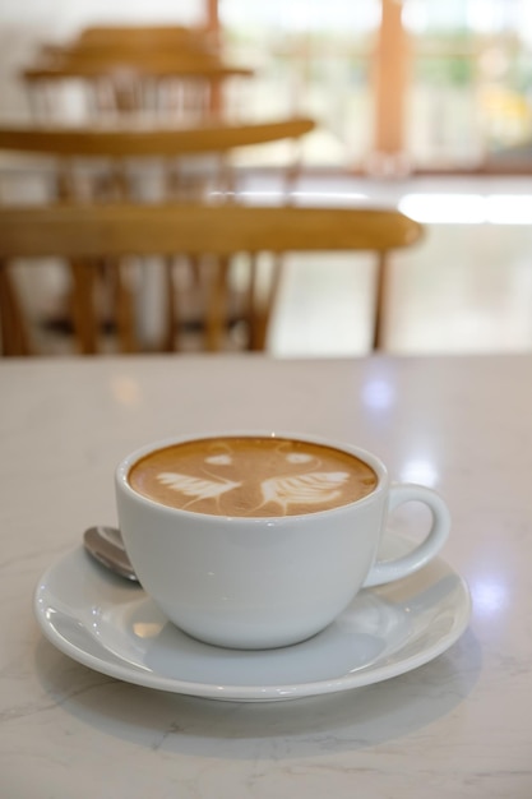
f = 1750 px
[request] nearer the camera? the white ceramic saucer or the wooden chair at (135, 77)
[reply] the white ceramic saucer
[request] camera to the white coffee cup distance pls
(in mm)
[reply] approximately 593 mm
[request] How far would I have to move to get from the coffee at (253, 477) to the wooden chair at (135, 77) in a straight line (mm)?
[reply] approximately 2953 mm
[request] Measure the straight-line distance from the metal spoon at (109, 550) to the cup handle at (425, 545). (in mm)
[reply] approximately 122 mm
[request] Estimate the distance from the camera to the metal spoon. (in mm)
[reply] approximately 672 mm
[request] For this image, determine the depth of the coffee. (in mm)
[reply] approximately 639 mm
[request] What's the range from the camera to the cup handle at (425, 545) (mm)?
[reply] approximately 645 mm
